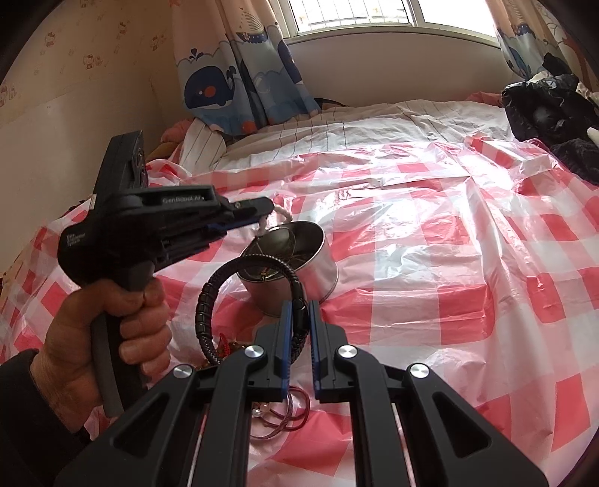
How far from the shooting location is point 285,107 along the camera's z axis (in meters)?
0.80

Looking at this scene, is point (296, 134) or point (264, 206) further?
point (296, 134)

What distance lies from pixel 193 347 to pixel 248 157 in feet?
2.20

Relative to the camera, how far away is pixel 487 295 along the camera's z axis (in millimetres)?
144

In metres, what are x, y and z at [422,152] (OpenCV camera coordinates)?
(0.269, -0.219, 0.424)

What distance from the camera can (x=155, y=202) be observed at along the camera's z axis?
104 millimetres

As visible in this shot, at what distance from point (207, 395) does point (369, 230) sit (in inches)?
9.71

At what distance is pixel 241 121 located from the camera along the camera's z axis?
807 millimetres

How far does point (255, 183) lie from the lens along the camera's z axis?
1.656 ft

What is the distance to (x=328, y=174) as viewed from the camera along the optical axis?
0.44 meters

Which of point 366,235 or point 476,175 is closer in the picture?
point 366,235

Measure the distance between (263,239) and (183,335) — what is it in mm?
140

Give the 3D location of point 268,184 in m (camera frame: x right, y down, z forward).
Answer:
(-0.069, -0.145, 0.484)

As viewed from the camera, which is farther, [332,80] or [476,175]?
[332,80]

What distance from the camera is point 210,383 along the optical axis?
0.07 m

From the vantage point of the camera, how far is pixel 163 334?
0.13 meters

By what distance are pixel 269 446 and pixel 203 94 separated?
110.6 centimetres

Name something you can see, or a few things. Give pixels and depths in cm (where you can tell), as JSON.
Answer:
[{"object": "red-and-white checked plastic sheet", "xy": [449, 262], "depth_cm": 18.6}, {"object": "black braided bracelet", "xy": [210, 299]}, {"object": "beads", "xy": [279, 215]}, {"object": "whale curtain", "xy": [239, 75], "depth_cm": 68.1}, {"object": "round metal tin", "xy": [295, 268]}]
